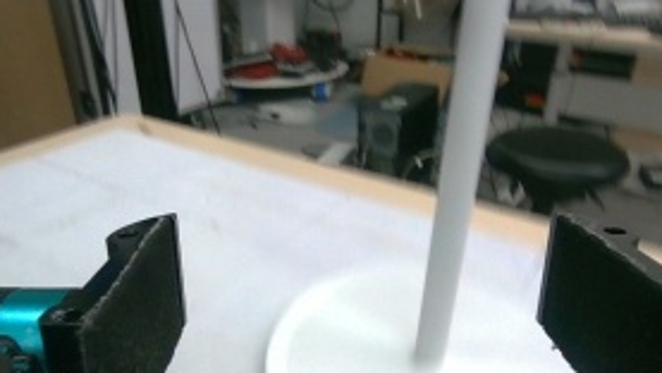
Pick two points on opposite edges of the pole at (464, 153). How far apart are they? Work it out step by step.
Actual size ~ 1.8 cm
Opposite edges: (442, 150), (480, 155)
Size in the image = sqrt((480 - 442)**2 + (155 - 150)**2) = 38 px
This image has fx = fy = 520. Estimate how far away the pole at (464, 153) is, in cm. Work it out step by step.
Distance from the camera = focal length * actual size / size in the image = 520 * 1.8 / 38 = 24.6 cm
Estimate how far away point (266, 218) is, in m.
0.514
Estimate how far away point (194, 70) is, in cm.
255.1
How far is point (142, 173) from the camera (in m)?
0.614
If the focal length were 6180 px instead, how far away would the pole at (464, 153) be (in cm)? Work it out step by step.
Distance from the camera = focal length * actual size / size in the image = 6180 * 1.8 / 38 = 292.7 cm
